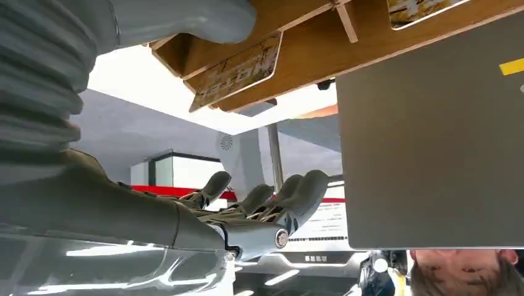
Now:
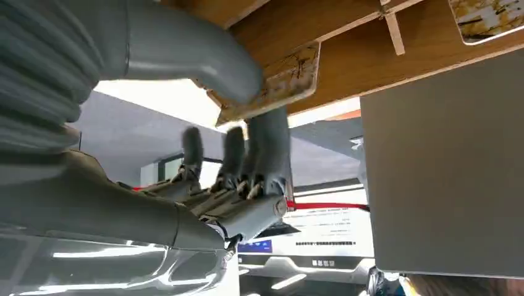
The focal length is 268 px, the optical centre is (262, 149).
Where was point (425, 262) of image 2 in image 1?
[393, 239]
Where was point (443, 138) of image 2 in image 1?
[410, 124]
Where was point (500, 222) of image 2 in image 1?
[457, 199]
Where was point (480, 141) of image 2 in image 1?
[443, 126]
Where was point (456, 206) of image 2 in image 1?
[421, 187]
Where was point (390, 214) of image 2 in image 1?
[362, 197]
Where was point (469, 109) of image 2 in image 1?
[433, 97]
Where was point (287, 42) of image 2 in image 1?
[253, 32]
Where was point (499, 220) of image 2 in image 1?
[457, 197]
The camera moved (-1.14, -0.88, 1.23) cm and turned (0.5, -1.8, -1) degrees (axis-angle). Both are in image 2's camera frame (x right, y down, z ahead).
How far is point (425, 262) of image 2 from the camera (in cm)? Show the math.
Match in image 1: (393, 239)
Lens distortion: small
Corrected for the turn = (393, 239) rotated by (-0.5, 1.8, 1) degrees = (402, 245)
Parallax in x = 402 - 425 = -23 px
Pixels from centre = 402 - 262 = 140 px
Depth = (focal length × move right - pixels from centre × move ahead) / parallax = (268 × (-1.14) - 140 × 1.23) / (-23) = (-305.52 - 172.2) / (-23) = -477.72 / (-23) = 20.8 cm
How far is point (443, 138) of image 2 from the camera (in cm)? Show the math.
Match in image 1: (410, 124)
Lens distortion: small
Corrected for the turn = (410, 124) rotated by (-0.5, 1.8, 1) degrees = (421, 129)
Parallax in x = 421 - 443 = -22 px
Pixels from centre = 421 - 262 = 159 px
Depth = (focal length × move right - pixels from centre × move ahead) / parallax = (268 × (-1.14) - 159 × 1.23) / (-22) = (-305.52 - 195.57) / (-22) = -501.09 / (-22) = 22.8 cm
